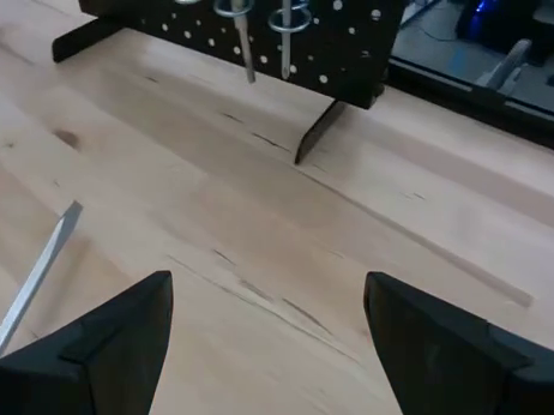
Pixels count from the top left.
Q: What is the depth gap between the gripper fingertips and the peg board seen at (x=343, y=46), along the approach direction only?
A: 18.5cm
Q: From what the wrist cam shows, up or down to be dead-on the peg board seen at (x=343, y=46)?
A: up
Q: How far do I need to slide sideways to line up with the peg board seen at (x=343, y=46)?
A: right by 6.2cm
